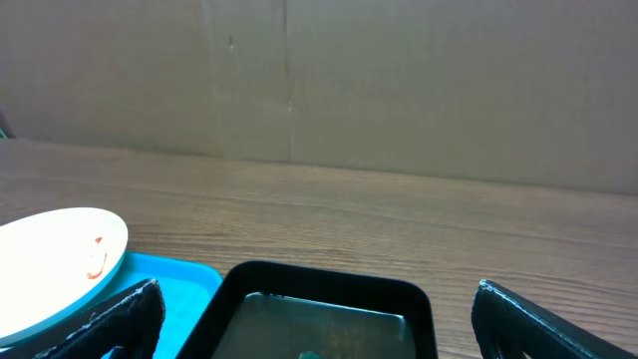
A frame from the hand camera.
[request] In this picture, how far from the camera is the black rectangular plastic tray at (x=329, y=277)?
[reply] about 30.7 centimetres
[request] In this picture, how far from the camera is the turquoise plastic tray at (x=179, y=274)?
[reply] about 35.4 centimetres
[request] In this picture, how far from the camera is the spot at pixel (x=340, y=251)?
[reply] about 40.4 centimetres
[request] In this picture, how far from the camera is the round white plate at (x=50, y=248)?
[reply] about 37.9 centimetres
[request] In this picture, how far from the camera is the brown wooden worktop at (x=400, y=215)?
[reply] about 48.1 centimetres
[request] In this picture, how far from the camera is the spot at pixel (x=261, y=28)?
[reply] about 54.7 centimetres
